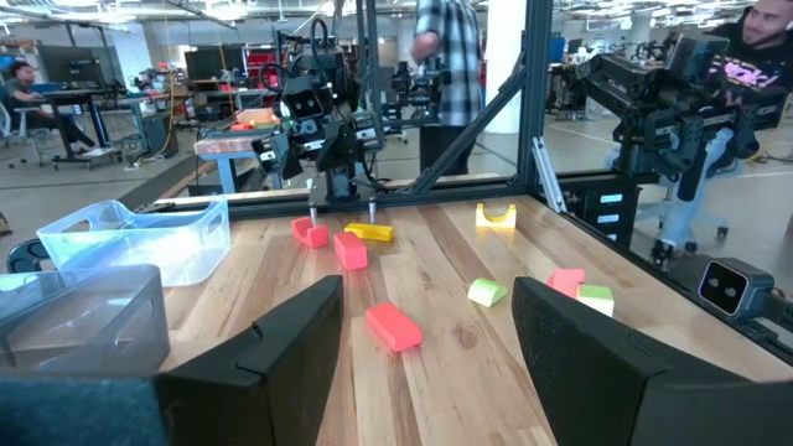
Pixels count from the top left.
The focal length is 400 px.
side offset from the jaws to the light green block at (486,291)	Right 0.082 m
forward gap from the jaw tips along the gripper's axis to the light green block at (486,291)	0.287 m
